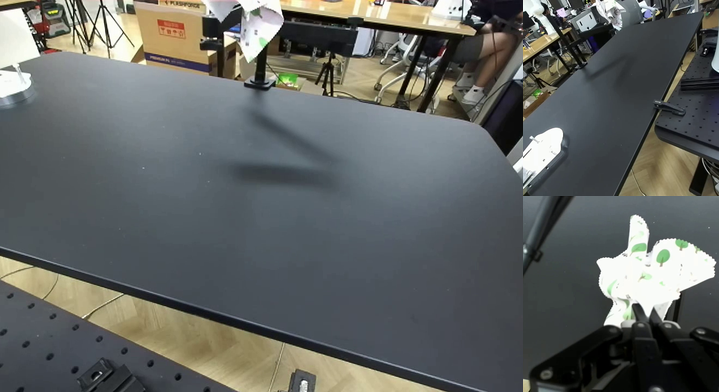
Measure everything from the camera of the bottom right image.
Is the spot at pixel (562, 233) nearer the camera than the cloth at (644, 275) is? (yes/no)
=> No.
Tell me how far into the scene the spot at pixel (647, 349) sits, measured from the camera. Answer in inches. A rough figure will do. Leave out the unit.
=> 4
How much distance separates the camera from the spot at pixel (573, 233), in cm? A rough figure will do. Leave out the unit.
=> 48
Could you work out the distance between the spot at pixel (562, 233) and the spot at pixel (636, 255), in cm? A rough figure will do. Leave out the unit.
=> 36
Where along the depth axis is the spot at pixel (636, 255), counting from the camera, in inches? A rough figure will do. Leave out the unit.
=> 7
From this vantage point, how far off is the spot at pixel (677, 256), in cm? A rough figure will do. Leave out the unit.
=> 18
